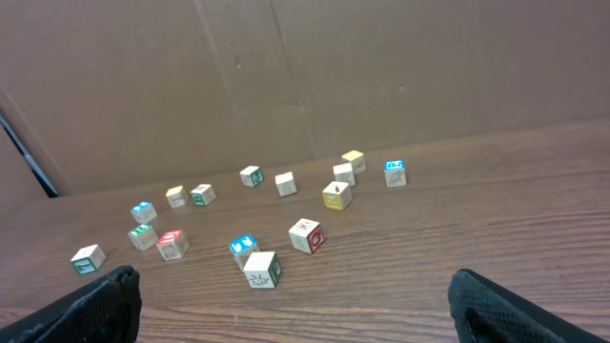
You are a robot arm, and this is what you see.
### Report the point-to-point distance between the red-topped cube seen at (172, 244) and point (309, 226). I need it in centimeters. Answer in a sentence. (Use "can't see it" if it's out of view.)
That's roughly 20.6 cm.

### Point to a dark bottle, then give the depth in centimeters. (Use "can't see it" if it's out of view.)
can't see it

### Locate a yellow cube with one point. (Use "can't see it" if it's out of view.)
(335, 194)

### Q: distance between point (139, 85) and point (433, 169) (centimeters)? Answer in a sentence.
That's roughly 63.4 cm.

